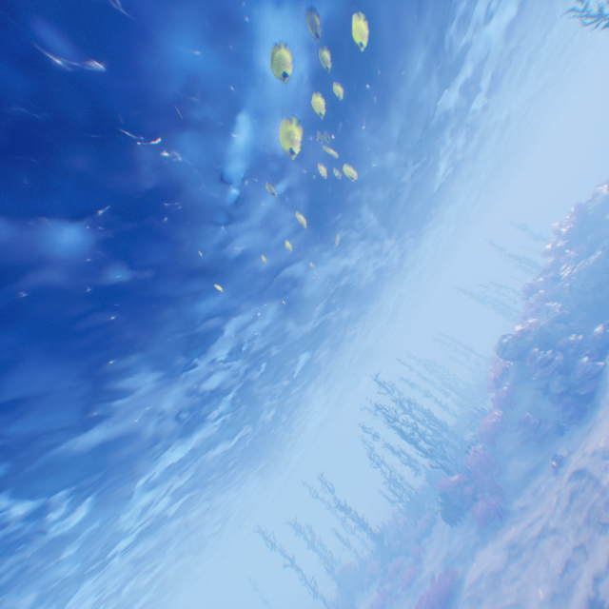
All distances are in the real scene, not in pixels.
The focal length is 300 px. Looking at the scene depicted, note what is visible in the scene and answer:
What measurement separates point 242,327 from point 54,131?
29.9ft

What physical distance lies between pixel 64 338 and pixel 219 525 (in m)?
36.2

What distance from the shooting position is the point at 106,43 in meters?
4.87

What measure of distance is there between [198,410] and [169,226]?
990 centimetres

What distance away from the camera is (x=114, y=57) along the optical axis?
16.5ft

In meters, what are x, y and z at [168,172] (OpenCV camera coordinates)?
(-3.04, -2.96, 6.84)

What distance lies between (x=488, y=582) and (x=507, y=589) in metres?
1.25

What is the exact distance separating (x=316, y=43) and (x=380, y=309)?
2753 cm

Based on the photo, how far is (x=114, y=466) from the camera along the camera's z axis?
11.8m

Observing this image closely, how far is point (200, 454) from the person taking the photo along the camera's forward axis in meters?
17.8

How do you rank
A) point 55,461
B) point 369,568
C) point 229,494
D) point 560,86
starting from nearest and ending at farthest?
point 55,461
point 369,568
point 229,494
point 560,86

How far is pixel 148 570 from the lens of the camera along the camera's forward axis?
2330cm

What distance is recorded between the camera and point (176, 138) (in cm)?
654

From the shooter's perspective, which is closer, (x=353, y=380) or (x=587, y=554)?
(x=587, y=554)

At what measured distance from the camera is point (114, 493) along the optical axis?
511 inches

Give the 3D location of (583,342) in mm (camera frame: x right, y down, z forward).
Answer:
(12318, 1658, 13430)

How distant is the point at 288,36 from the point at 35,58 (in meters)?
5.23

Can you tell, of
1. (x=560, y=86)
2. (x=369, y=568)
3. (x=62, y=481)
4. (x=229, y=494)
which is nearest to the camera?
(x=62, y=481)

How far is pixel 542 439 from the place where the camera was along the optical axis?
13.7 m

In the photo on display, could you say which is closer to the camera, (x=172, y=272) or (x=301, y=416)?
(x=172, y=272)

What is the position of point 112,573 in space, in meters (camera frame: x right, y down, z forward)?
(-11.35, 15.92, 18.03)

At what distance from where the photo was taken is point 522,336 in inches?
633

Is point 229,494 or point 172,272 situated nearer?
point 172,272
